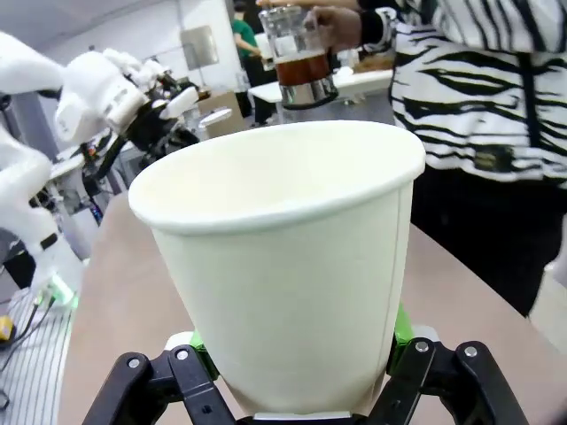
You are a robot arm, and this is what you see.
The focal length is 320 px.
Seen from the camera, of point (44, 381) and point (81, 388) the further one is point (44, 381).
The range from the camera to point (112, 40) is 4.68 m.
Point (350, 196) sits 0.06 m from the camera.
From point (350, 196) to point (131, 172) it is 2.33 m.
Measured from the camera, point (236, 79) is 5.60 m away.
